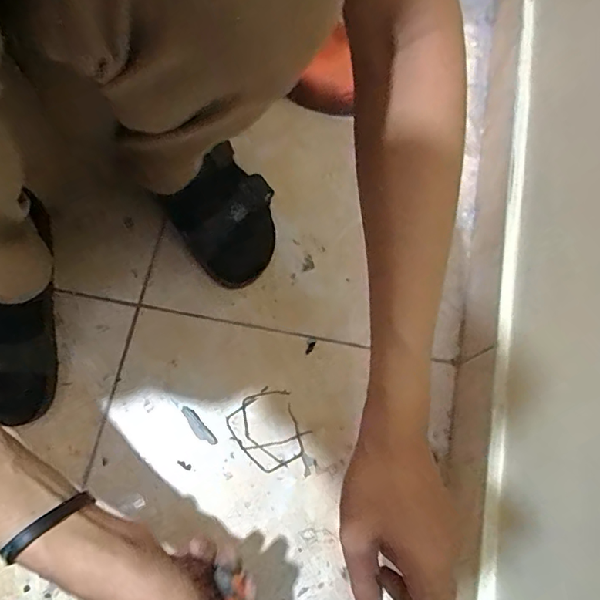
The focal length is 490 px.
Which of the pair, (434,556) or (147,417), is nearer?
(434,556)

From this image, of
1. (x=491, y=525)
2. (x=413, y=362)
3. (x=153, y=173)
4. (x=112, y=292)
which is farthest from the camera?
(x=112, y=292)

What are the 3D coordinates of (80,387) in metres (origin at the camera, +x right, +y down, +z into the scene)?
(-0.239, 0.095, 0.537)

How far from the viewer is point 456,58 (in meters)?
0.287

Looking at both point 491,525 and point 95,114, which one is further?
point 95,114

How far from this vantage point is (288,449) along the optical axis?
521mm

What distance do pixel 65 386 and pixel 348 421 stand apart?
1.012 feet

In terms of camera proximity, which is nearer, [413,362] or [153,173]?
[413,362]

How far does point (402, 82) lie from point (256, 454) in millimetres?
386

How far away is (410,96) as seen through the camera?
0.929 feet

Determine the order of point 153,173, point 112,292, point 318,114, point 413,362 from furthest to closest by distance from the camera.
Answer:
point 318,114
point 112,292
point 153,173
point 413,362

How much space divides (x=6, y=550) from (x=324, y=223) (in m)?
0.443

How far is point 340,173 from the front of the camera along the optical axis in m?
0.625

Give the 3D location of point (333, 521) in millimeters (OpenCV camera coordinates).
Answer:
(34, 225, 499)

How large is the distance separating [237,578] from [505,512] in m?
0.219

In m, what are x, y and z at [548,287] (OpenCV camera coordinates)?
(0.206, -0.011, 0.408)

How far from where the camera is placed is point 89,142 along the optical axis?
62.0cm

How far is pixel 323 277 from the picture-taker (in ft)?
1.927

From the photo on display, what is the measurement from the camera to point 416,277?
31.0cm

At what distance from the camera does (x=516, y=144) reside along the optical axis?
1.762 ft

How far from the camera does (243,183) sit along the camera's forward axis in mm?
570

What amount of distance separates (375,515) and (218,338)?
0.292m

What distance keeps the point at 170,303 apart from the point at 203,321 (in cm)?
4.4
